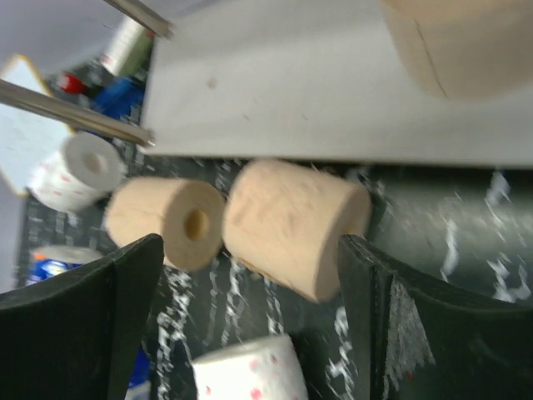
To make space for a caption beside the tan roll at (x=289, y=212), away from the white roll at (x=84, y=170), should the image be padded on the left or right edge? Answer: right
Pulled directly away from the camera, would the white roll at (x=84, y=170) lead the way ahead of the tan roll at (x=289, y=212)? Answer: yes
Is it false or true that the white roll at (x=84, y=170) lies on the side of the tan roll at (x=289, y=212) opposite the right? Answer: true
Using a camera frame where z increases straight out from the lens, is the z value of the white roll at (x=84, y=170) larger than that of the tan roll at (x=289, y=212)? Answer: yes
